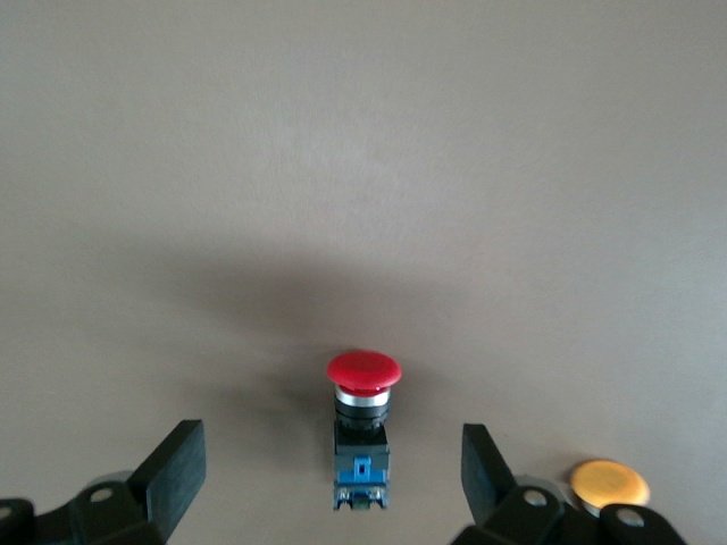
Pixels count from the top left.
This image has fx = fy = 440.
| less depth (the spot at pixel (133, 70) vs the spot at pixel (556, 321)) | The spot at pixel (133, 70) |
| estimated 3D distance, the orange-yellow capped button at (609, 481) to the red-capped button at (364, 429) | 15.4 cm |
| depth at the spot at pixel (608, 257) | 25.7 cm |
